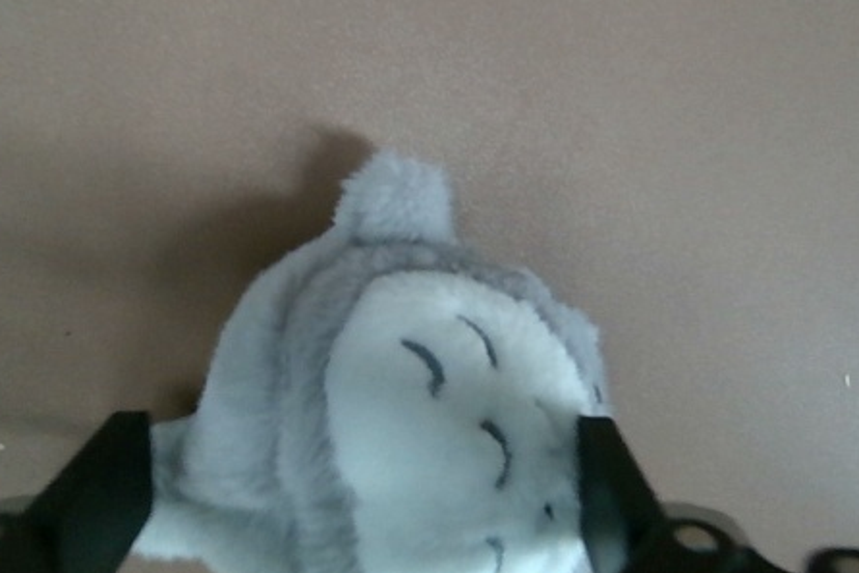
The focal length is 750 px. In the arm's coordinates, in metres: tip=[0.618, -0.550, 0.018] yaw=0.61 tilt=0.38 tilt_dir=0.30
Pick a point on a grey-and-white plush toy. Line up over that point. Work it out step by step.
Grey-and-white plush toy: at (371, 473)
Spot straight below the gripper: (362, 460)
Error right in the image ≈ -0.006 m
Error up in the image ≈ 0.015 m
Image right, in the arm's axes = (cos(yaw), sin(yaw)) = (cos(0.61), sin(0.61)) = (0.820, 0.573)
Image up, in the arm's axes = (-sin(yaw), cos(yaw)) = (-0.573, 0.820)
Move = error right * image right + error up * image up = -0.006 * (0.820, 0.573) + 0.015 * (-0.573, 0.820) = (-0.014, 0.009) m
Target = tip + move = (0.618, -0.550) + (-0.014, 0.009) = (0.604, -0.541) m
Length of the move = sqrt((-0.014)^2 + 0.009^2) = 0.017 m
Lined up before moving (within 0.02 m)? 0.017 < 0.02, so yes
